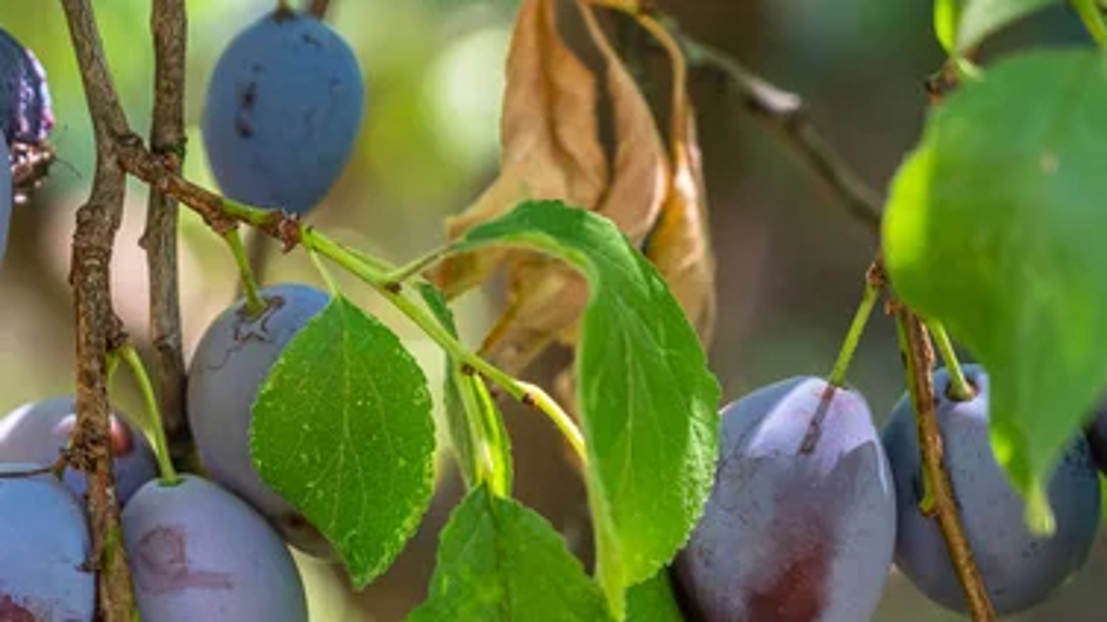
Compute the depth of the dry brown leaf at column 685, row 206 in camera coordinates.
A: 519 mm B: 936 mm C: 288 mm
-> A
